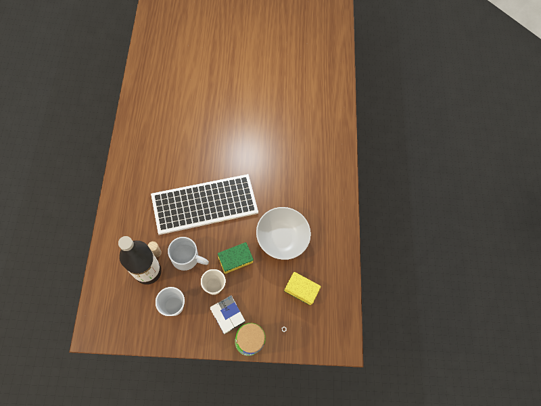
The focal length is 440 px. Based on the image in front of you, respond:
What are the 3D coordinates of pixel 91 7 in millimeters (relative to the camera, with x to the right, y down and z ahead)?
(-930, -1015, 2313)

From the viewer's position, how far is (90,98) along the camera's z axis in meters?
2.12

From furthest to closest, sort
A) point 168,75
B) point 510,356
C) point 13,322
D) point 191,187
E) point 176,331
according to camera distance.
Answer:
point 510,356, point 13,322, point 168,75, point 191,187, point 176,331

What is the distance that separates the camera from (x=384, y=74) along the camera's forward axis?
2.33 metres

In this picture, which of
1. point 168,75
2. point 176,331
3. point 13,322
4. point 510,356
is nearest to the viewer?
point 176,331

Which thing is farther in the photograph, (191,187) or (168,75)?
(168,75)

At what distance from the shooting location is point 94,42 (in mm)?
2238

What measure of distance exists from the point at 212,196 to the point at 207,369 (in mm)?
786

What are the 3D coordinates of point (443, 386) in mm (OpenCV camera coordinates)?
(704, 745, 1804)

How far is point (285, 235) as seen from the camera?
4.383 feet

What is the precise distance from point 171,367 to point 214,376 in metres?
0.17

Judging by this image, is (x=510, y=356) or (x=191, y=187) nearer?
(x=191, y=187)

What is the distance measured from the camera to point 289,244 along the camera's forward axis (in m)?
1.33

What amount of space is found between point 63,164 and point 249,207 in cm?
109.9

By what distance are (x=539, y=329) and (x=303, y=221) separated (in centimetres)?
132.3

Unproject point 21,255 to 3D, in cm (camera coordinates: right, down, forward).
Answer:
(-102.7, 21.6, 183.7)

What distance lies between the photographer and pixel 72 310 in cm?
177.8

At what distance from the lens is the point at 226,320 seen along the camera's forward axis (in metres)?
1.21

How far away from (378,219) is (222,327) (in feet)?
3.52

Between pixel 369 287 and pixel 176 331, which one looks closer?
pixel 176 331

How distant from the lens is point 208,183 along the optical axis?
1362mm

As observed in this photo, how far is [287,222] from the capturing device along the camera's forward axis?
1.34m

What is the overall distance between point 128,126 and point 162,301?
1.902 ft
